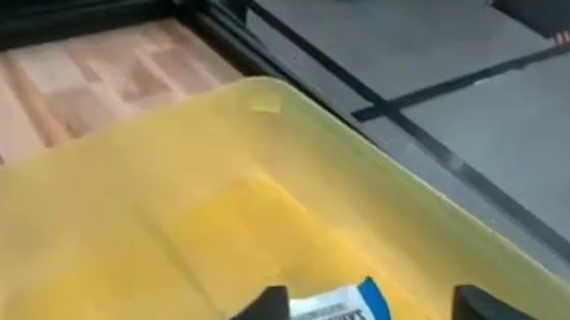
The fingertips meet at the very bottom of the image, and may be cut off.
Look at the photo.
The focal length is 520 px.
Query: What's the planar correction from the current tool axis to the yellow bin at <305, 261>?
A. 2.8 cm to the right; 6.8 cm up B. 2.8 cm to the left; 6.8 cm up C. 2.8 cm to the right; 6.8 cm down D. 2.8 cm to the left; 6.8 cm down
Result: D. 2.8 cm to the left; 6.8 cm down
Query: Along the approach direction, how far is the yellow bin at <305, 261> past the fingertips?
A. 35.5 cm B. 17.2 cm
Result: B. 17.2 cm
